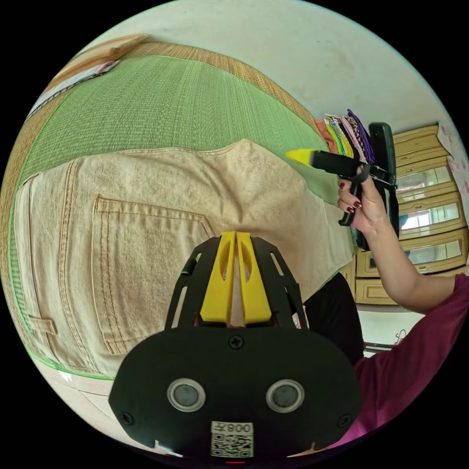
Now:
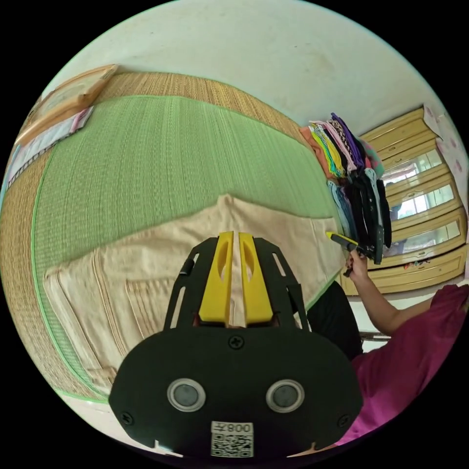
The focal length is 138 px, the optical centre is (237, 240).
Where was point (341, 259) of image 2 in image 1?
[347, 253]
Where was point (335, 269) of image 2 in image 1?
[342, 262]
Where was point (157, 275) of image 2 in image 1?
[139, 197]
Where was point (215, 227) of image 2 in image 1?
[222, 162]
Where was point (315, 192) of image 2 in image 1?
[326, 177]
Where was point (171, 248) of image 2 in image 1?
[166, 166]
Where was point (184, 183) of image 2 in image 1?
[194, 122]
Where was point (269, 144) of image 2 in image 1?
[285, 119]
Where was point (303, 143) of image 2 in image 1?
[317, 133]
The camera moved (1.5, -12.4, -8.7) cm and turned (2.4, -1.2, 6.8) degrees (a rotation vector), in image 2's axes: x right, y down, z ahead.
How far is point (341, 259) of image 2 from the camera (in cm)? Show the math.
In image 1: (347, 253)
Lens distortion: too large to triangulate
Depth: about 89.1 cm
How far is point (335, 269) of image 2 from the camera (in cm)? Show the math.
In image 1: (342, 262)
Lens distortion: too large to triangulate
Depth: about 79.3 cm
